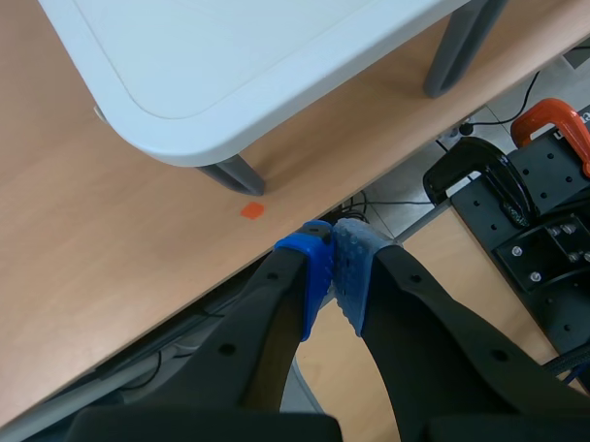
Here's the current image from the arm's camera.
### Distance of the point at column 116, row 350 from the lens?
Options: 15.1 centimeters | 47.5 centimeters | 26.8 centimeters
47.5 centimeters

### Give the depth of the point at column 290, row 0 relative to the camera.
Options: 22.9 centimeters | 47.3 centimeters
22.9 centimeters

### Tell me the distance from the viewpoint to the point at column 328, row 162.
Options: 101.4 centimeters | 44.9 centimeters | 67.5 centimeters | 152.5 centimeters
44.9 centimeters

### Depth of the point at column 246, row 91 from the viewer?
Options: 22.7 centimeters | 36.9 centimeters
22.7 centimeters

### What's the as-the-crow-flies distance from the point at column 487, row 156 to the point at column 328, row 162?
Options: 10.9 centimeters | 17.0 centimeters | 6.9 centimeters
17.0 centimeters

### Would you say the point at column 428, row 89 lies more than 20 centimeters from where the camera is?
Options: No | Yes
Yes

